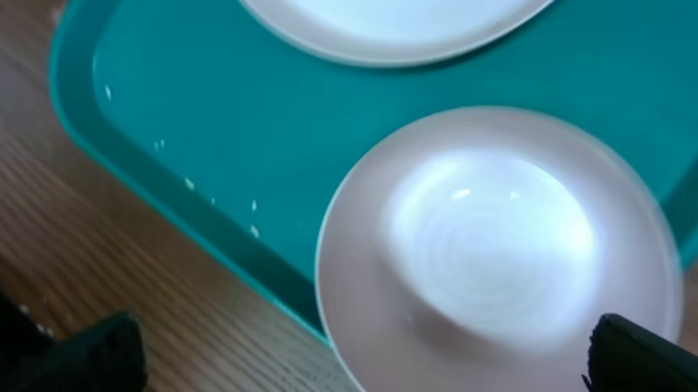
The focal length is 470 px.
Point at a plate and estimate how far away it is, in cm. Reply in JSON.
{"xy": [495, 239], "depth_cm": 20.1}
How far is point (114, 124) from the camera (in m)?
0.253
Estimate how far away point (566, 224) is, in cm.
19.4
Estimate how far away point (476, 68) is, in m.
0.206
